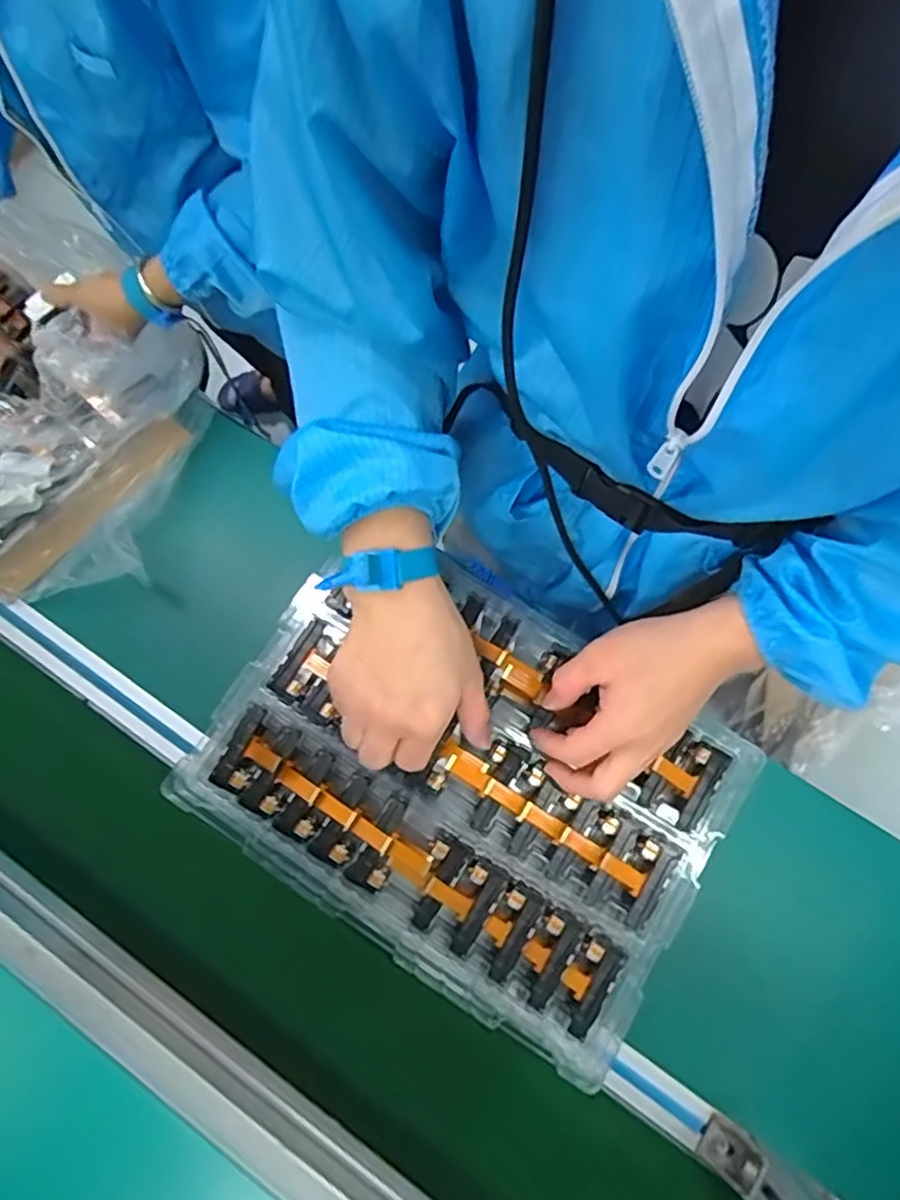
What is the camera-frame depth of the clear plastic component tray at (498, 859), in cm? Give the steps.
Opposite edges: (267, 647), (679, 929)
True span parallel to the image plane ≈ 40.0 cm
Apparent span = √((679 - 267)² + (929 - 647)²) = 499 px
Focal length ≈ 670 px
Depth = focal length · true span / apparent span = 670 · 40.0 / 499 = 53.7 cm
